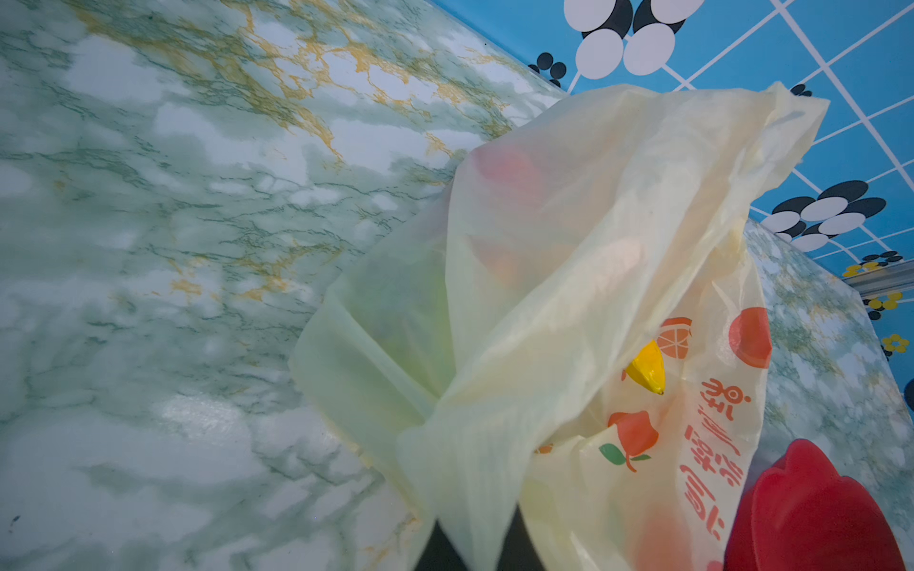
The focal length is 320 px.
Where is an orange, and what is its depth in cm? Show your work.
Location: (674, 336)
Opposite edges: (670, 356), (677, 317)
Size in pixels = √((677 − 670)² + (356 − 317)²) = 40 px
Real size ≈ 3.2 cm
Depth = focal length × real size ÷ size in pixels = 320 × 3.2 ÷ 40 = 25.6 cm
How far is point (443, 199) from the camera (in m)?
0.26
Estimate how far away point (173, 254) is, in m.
0.17
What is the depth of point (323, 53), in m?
0.26
